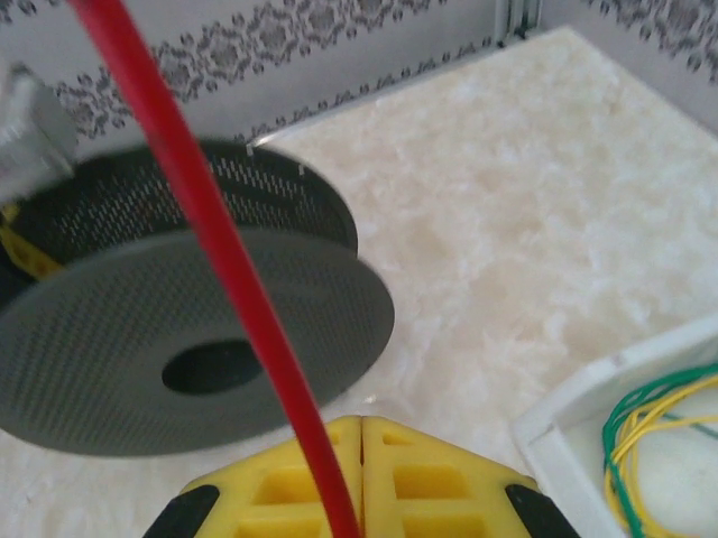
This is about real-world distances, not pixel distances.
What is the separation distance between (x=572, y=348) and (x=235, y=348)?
227 mm

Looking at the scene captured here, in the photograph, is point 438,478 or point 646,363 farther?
point 646,363

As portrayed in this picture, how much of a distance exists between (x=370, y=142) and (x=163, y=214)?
289 millimetres

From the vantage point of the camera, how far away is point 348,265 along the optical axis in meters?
0.204

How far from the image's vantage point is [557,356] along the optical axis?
305 mm

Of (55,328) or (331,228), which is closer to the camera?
(55,328)

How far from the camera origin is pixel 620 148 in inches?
15.50

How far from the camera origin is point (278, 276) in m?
0.188

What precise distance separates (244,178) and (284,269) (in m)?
0.065

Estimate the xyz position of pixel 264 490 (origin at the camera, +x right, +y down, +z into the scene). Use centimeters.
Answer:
(-1.5, 3.3, 6.7)

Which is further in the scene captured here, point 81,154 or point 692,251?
point 81,154

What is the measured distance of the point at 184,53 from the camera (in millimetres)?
487

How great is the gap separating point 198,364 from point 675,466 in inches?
10.85

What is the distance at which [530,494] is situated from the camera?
6.1 centimetres

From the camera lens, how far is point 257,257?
0.176m

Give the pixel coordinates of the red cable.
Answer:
(214, 235)

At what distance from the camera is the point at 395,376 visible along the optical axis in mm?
322

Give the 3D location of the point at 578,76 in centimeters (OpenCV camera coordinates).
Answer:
(22.9, -20.6, 45.7)
